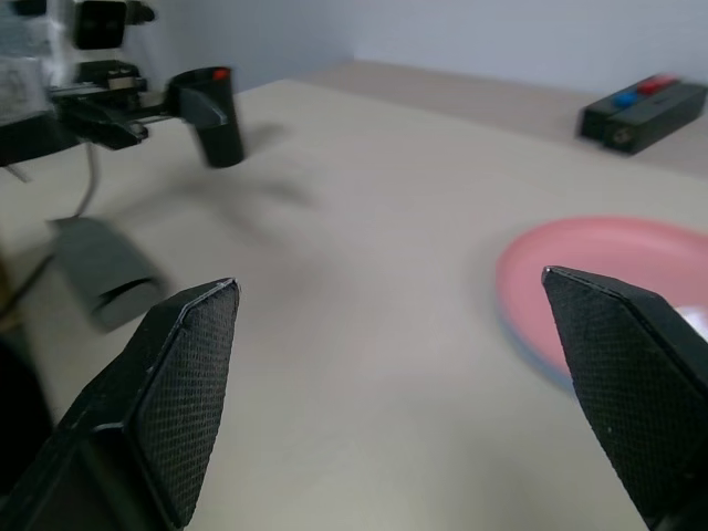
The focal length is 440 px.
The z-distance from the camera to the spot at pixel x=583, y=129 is 0.536 meters.
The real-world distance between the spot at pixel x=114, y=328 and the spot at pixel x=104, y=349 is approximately 0.021 meters.
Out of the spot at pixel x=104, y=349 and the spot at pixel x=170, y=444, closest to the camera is the spot at pixel x=170, y=444.
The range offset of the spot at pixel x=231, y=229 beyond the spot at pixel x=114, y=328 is 0.098 meters.
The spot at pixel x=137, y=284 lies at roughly 0.363 meters from the camera.
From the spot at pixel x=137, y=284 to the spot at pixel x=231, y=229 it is 0.124 meters.
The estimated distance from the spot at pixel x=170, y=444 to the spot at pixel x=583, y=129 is 0.600 meters.
